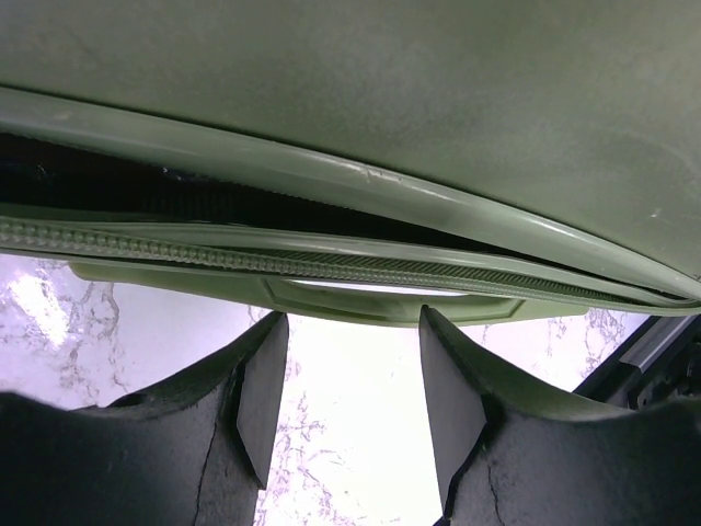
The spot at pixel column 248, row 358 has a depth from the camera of 10 centimetres.
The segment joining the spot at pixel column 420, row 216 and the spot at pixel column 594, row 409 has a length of 5 centimetres.
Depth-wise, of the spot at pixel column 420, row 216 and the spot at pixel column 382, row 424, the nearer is the spot at pixel column 420, row 216.
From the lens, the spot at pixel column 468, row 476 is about 8 centimetres away.
